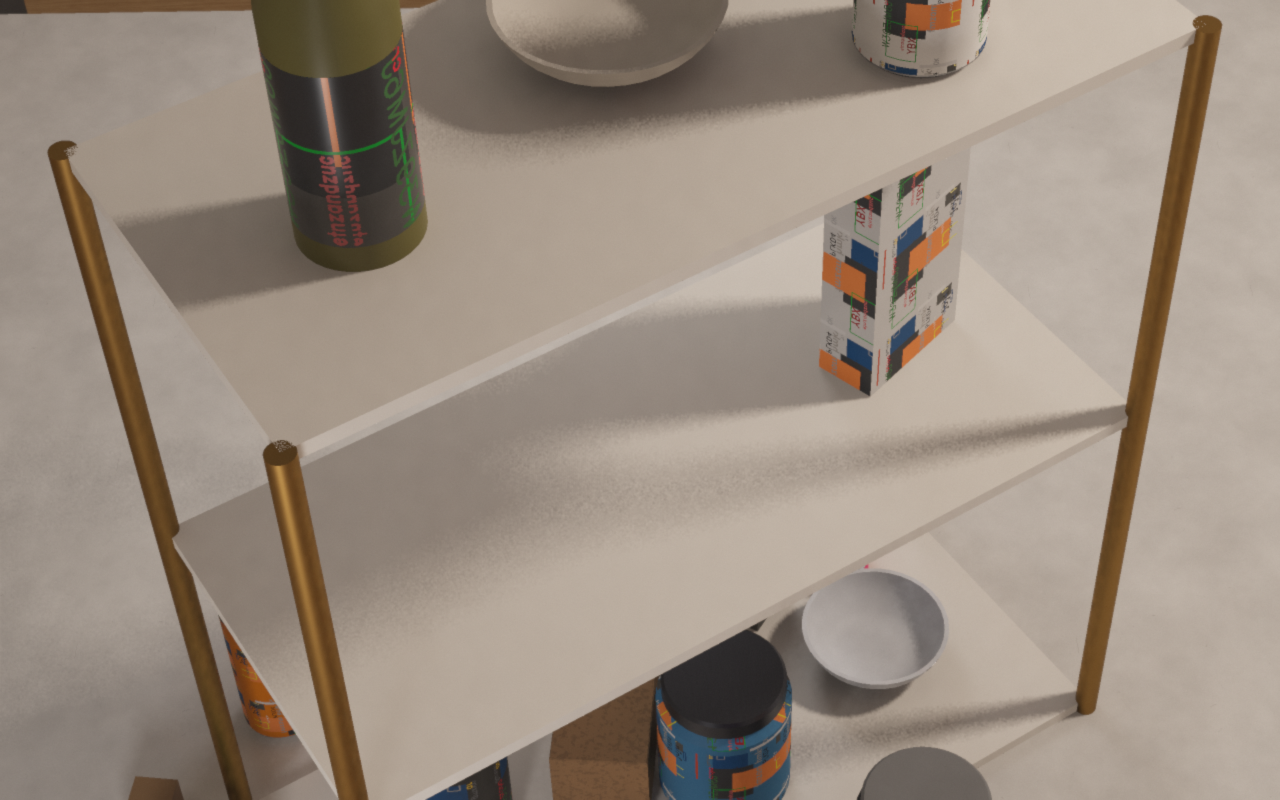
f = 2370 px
Who's closer to the camera, the surface at (304, 797) or the box at (892, 273)?
The box at (892, 273).

Who's closer to the camera, the jar at (726, 723) or the surface at (559, 224)?
The surface at (559, 224).

Who's closer to the camera, the surface at (650, 6) or the surface at (573, 746)?
The surface at (650, 6).

